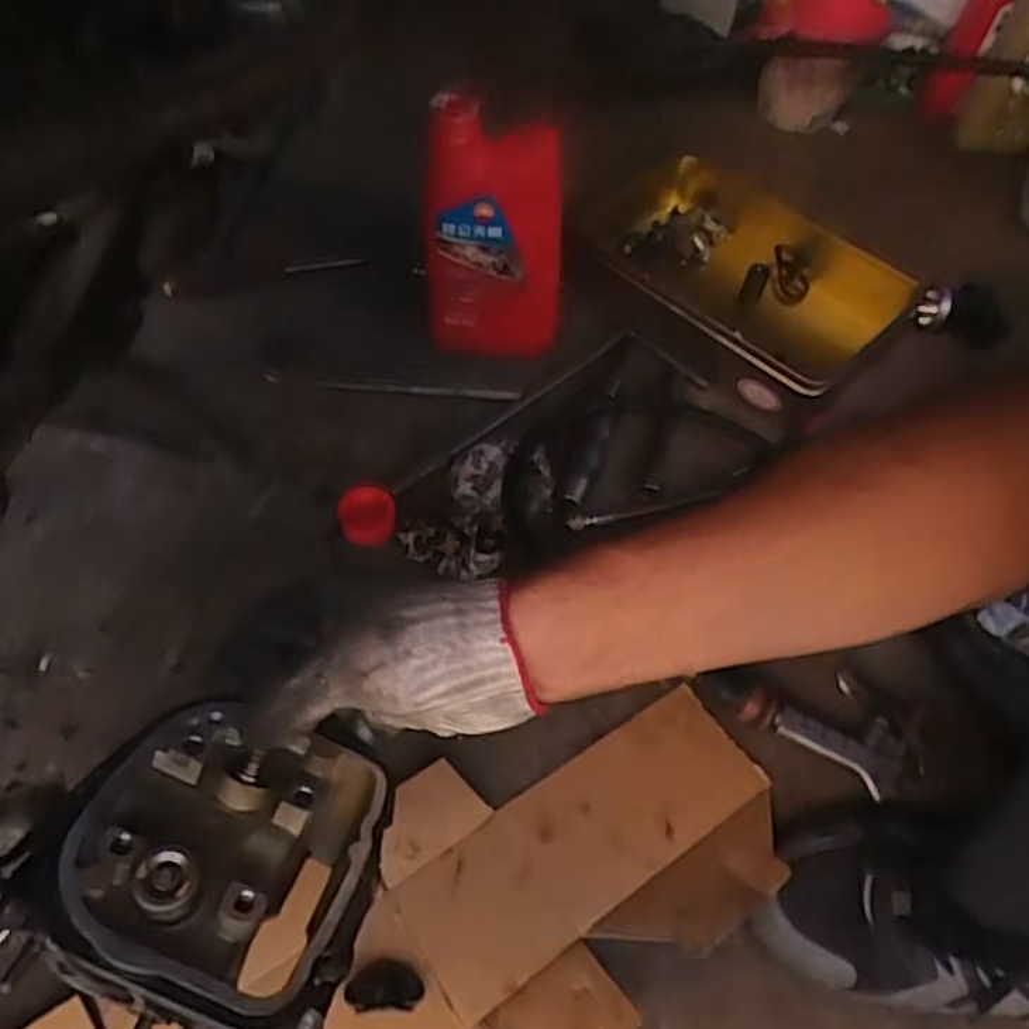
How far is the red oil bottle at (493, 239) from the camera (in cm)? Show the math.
Edges: (470, 95), (470, 353)
Physical span ≈ 22.7 cm
Apparent span = 353 − 95 = 258 px
Focal length ≈ 810 px
Distance = focal length × physical span ÷ apparent span = 810 × 22.7 ÷ 258 = 71.3 cm
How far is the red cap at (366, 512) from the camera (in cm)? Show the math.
Edges: (367, 484), (367, 548)
Physical span ≈ 5.0 cm
Apparent span = 548 − 484 = 64 px
Distance = focal length × physical span ÷ apparent span = 810 × 5.0 ÷ 64 = 63.3 cm
